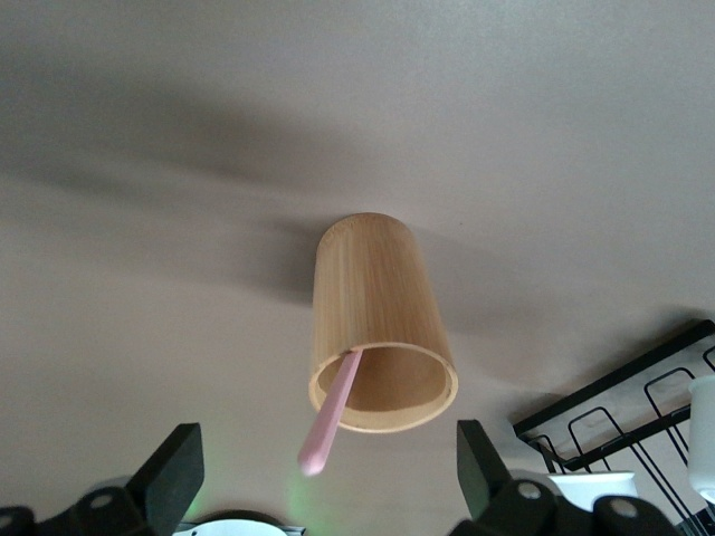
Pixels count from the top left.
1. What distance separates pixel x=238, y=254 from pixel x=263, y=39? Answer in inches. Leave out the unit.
5.9
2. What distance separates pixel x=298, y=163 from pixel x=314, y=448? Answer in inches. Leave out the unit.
7.6
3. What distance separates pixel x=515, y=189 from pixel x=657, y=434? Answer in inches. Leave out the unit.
15.5
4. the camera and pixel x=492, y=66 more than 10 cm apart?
Yes
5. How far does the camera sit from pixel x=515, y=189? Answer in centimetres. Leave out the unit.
30.1
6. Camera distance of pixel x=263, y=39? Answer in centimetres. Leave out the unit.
23.6
